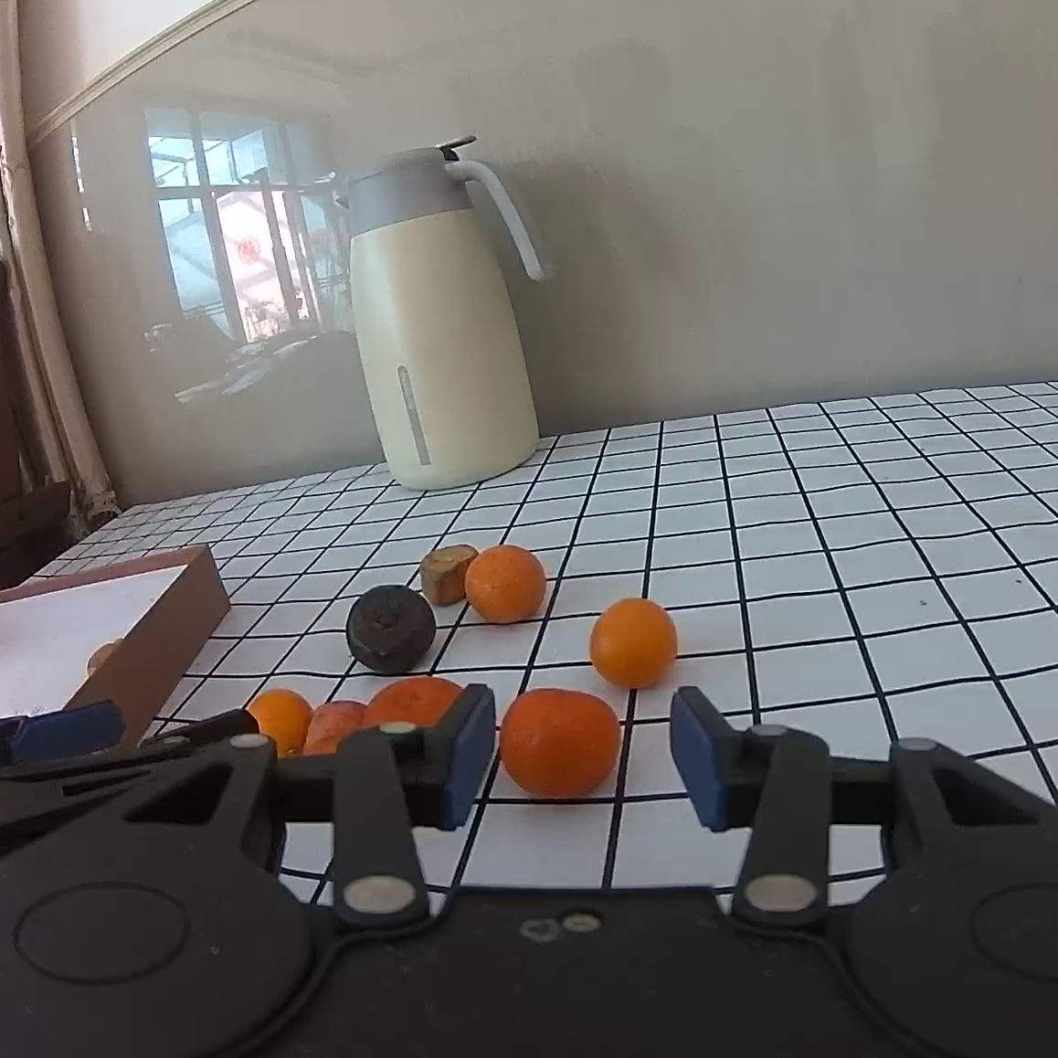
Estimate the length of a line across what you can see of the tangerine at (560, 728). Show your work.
Physical size ~ 3.6 cm
Edge pixels: (554, 799), (564, 689)
Apparent size = sqrt((564 - 554)**2 + (799 - 689)**2) = 110 px
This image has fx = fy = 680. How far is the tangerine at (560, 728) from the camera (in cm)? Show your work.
Depth = focal length * physical size / apparent size = 680 * 3.6 / 110 = 22.3 cm
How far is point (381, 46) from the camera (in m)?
0.515
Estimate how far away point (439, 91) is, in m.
0.531
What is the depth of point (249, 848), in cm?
6.4
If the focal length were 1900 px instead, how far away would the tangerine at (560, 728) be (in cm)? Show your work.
Depth = focal length * physical size / apparent size = 1900 * 3.6 / 110 = 62.2 cm
